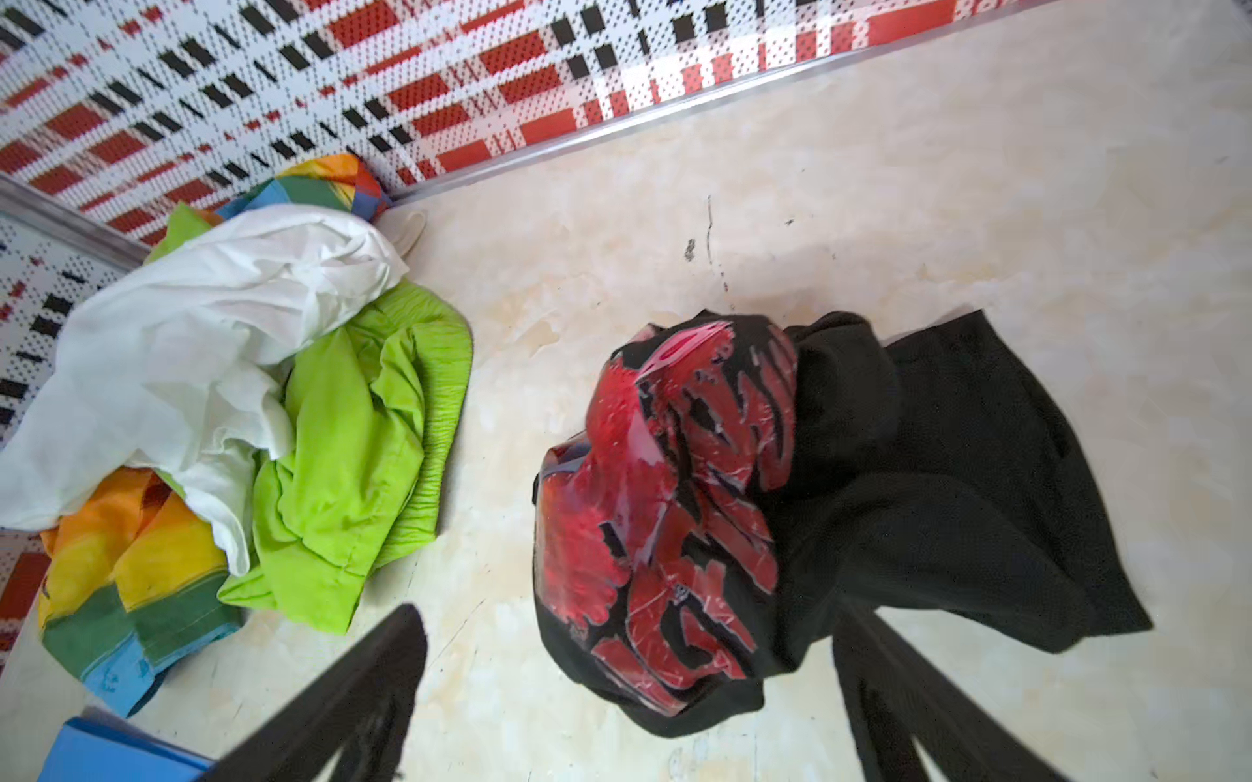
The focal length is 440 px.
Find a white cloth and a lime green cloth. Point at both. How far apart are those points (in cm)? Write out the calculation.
White cloth: at (158, 392), depth ≈ 28.7 cm
Lime green cloth: at (345, 500), depth ≈ 31.1 cm
Gap across the image ≈ 13.0 cm
Depth gap = 31.1 - 28.7 = 2.4 cm
Straight-line distance = √(gap across the image² + depth gap²) = √(13.0² + 2.4²) = 13.2 cm
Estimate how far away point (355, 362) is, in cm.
35.6
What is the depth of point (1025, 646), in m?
0.213
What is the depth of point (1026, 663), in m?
0.211
